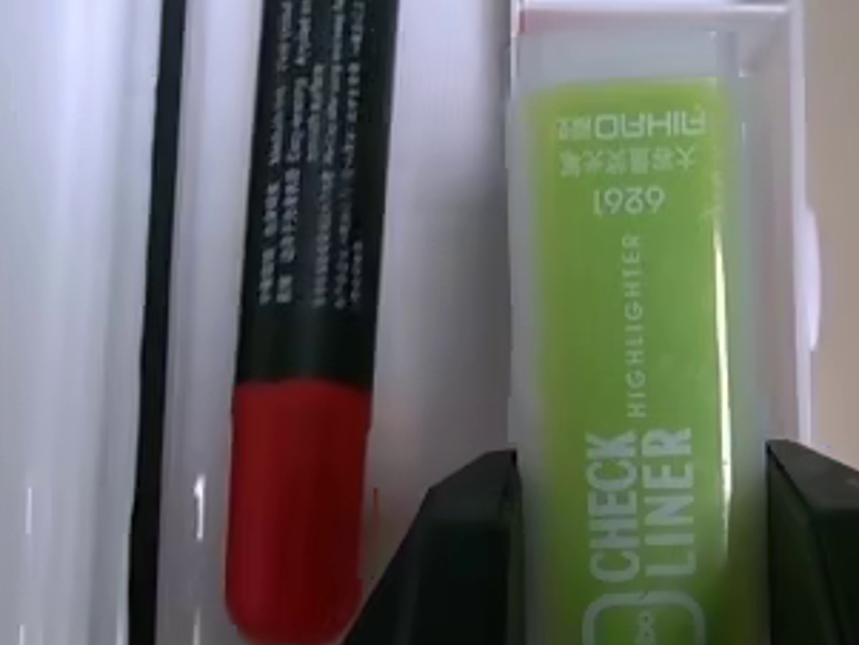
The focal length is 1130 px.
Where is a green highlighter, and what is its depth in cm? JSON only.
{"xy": [634, 358], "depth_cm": 11.0}
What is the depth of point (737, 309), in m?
0.112
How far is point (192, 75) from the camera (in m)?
0.151
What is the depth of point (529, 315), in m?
0.115
